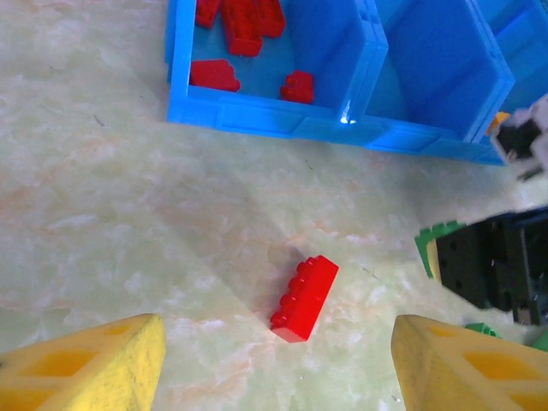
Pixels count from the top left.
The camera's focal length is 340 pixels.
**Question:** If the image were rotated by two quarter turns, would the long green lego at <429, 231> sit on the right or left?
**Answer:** Left.

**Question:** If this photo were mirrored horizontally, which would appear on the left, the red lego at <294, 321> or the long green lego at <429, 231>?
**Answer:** The long green lego.

